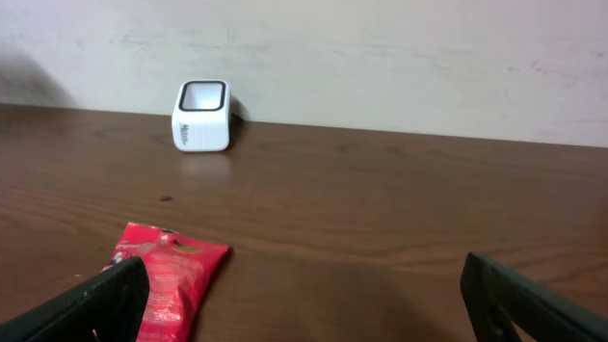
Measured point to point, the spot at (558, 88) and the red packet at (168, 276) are 651 mm apart.
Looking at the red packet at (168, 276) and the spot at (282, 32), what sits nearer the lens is the red packet at (168, 276).
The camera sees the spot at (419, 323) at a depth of 260 mm.
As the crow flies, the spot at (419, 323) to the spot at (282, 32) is 472 mm.
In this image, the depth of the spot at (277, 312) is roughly 265 mm.
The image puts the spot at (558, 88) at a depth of 531 mm.
